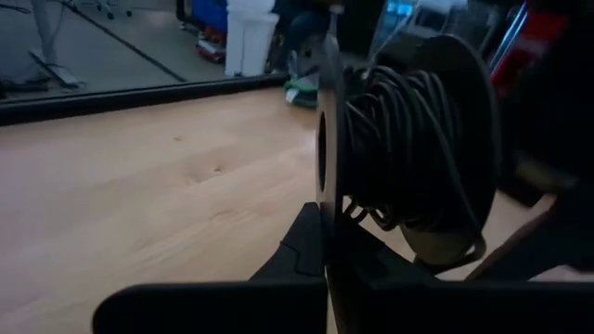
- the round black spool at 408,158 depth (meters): 0.10
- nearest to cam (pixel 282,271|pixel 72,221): pixel 282,271
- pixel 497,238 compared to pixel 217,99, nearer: pixel 497,238
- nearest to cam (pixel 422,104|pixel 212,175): pixel 422,104
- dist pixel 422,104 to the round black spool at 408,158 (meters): 0.02
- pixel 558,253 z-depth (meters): 0.11
